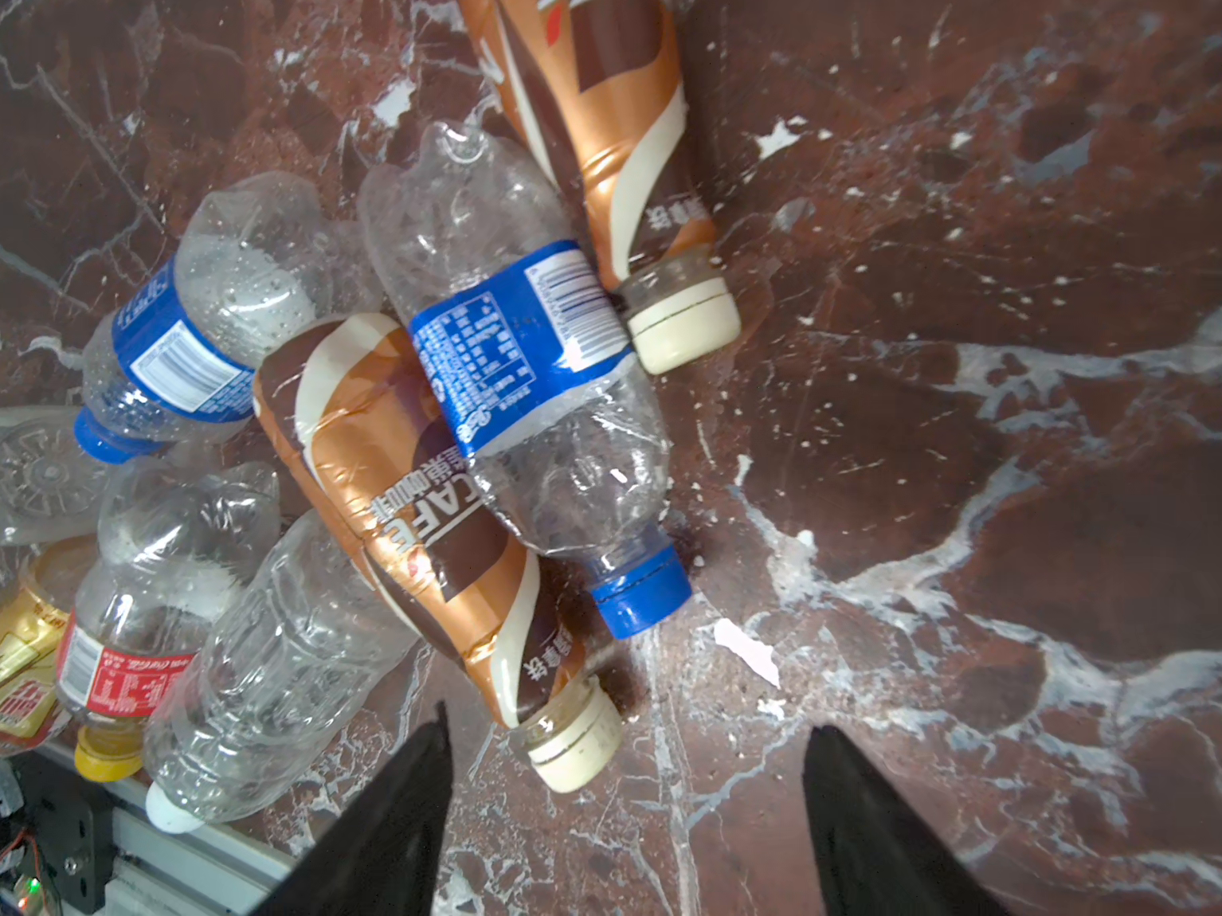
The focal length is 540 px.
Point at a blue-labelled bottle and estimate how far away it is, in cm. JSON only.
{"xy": [542, 386], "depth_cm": 16.7}
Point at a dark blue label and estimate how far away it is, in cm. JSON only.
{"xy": [526, 336], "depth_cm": 15.9}
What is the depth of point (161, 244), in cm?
27.8
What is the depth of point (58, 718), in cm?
27.1
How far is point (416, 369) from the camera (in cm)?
18.2
